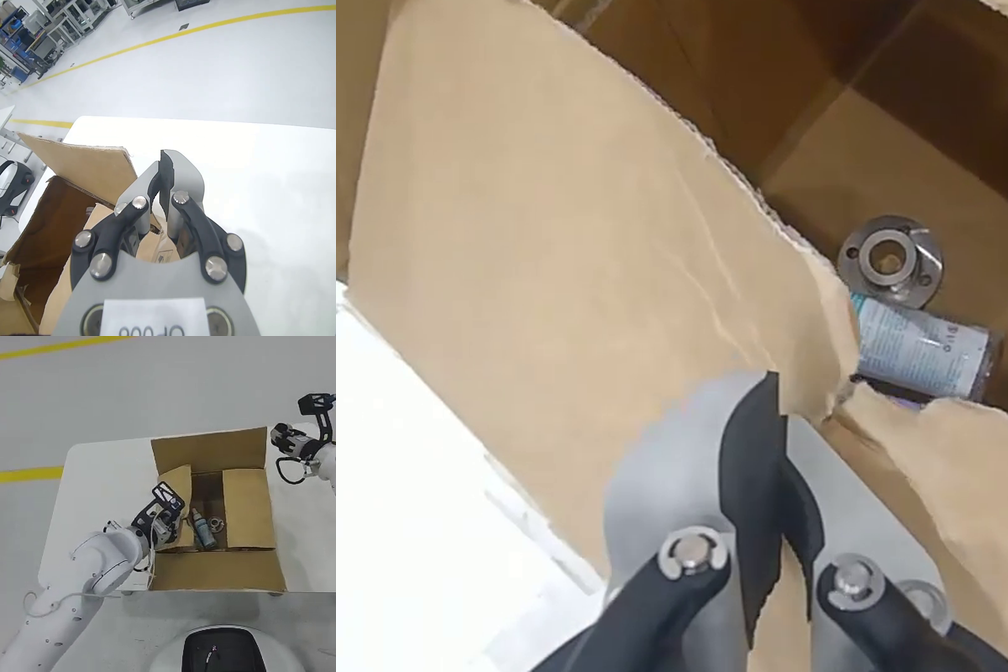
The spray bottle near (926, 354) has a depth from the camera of 10.3 inches.
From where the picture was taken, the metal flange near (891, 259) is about 12.1 inches away.
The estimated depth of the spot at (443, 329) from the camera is 8.0 inches.
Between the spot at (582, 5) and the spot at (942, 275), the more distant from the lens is the spot at (942, 275).
